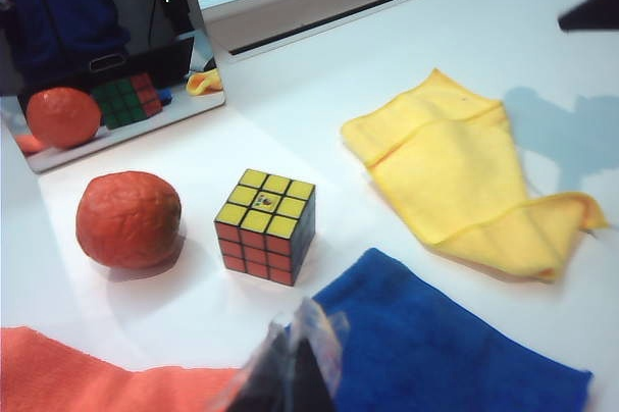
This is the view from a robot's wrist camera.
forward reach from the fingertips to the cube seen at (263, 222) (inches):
7.7
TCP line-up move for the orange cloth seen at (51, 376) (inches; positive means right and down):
-6.0, 5.9
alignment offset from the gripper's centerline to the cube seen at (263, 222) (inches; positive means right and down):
-1.7, 4.3
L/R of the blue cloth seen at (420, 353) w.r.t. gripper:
right
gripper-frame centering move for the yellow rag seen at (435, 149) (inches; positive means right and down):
3.9, 4.4
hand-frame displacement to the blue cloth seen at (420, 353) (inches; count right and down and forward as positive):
2.4, 6.3, 5.2
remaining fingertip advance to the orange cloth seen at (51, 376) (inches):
4.2
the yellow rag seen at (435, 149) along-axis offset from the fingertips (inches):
12.5
